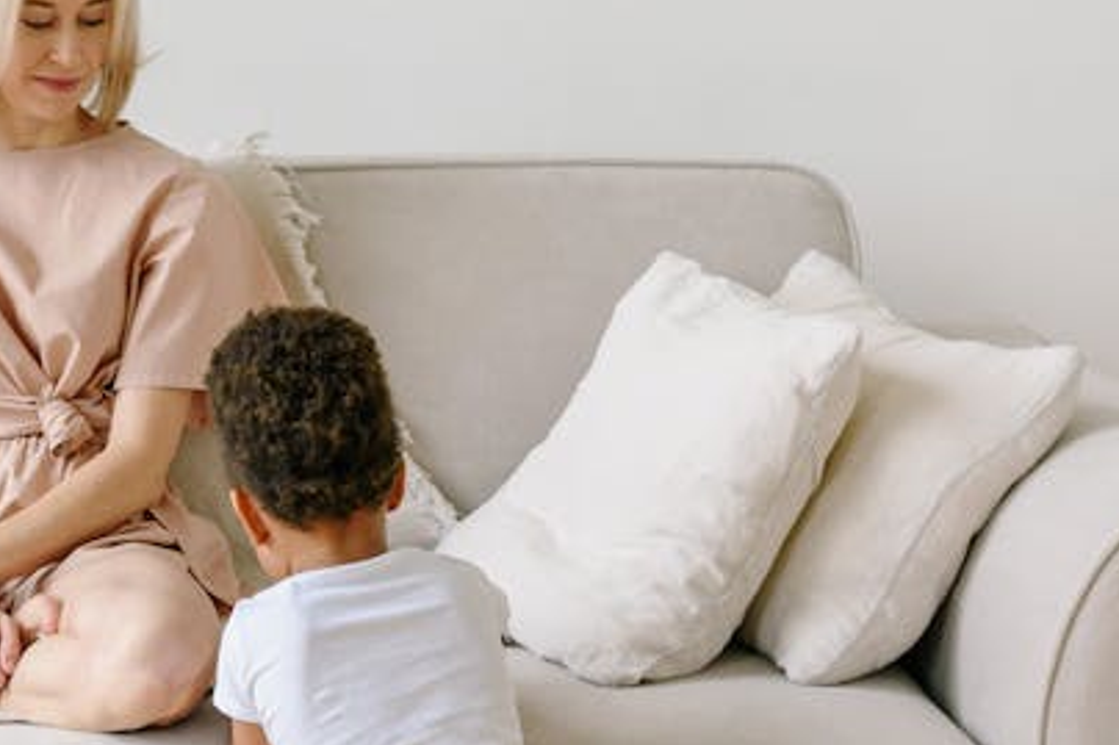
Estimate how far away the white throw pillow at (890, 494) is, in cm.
212.9
